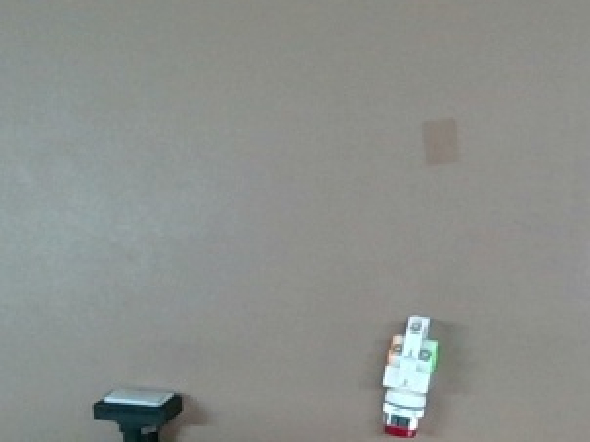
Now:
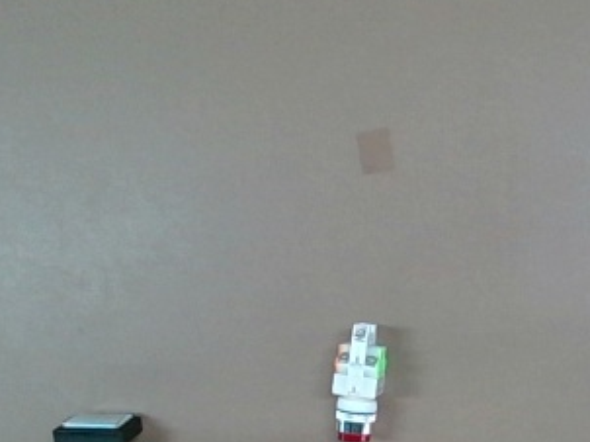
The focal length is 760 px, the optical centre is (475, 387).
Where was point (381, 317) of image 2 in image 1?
[435, 311]
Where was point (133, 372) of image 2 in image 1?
[178, 350]
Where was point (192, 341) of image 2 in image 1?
[240, 322]
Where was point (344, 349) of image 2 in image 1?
[398, 341]
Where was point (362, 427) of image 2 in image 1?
[409, 421]
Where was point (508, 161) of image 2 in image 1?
[576, 161]
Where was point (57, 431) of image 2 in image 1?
[97, 405]
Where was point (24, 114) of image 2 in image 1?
[84, 80]
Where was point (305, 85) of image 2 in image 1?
[374, 70]
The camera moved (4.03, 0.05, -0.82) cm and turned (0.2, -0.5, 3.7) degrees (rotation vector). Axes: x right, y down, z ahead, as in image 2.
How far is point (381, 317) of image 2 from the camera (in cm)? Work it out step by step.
Same point in image 1: (435, 311)
Lens distortion: small
Corrected for the turn = (435, 311) rotated by (-0.2, 0.5, -3.7) degrees = (437, 316)
Disparity in x = 437 - 381 = 56 px
Pixels from centre = 437 - 475 = -38 px
Depth = (focal length * move right - pixels from centre * move ahead) / disparity = (760 * 4.03 - (-38) * (-0.82)) / 56 = (3062.8 - 31.16) / 56 = 3031.64 / 56 = 54.1 cm
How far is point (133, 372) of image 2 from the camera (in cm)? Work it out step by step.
Same point in image 1: (178, 350)
Lens distortion: small
Corrected for the turn = (178, 350) rotated by (-0.2, 0.5, -3.7) degrees = (184, 372)
Disparity in x = 184 - 133 = 51 px
Pixels from centre = 184 - 475 = -291 px
Depth = (focal length * move right - pixels from centre * move ahead) / disparity = (760 * 4.03 - (-291) * (-0.82)) / 51 = (3062.8 - 238.62) / 51 = 2824.18 / 51 = 55.4 cm
